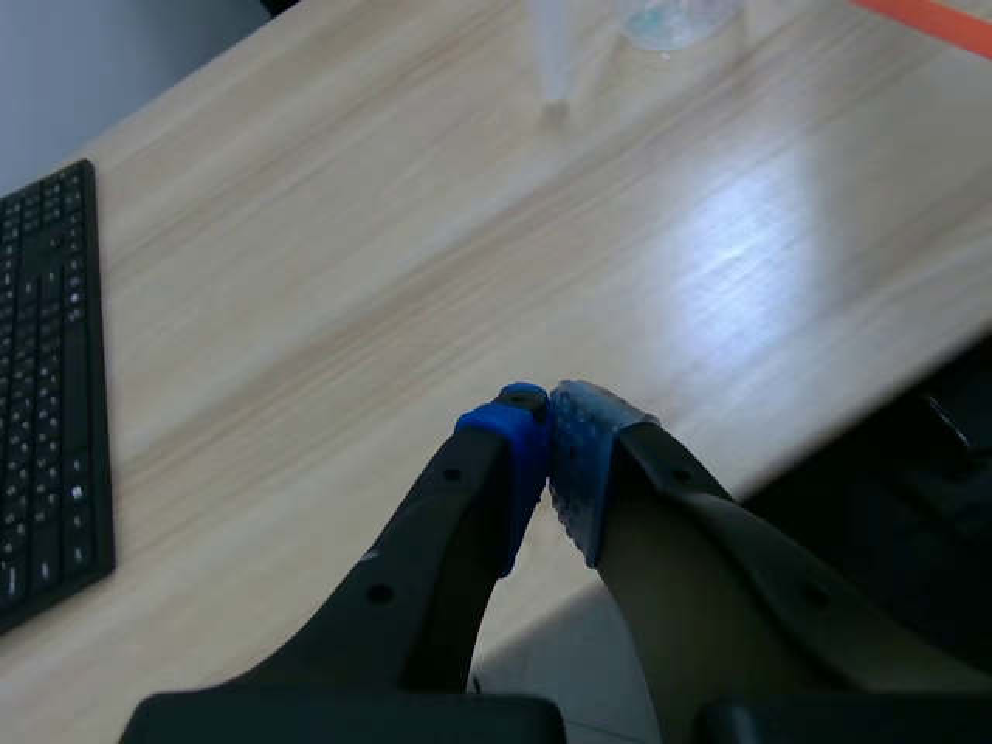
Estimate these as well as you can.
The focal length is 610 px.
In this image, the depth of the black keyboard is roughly 13 inches.
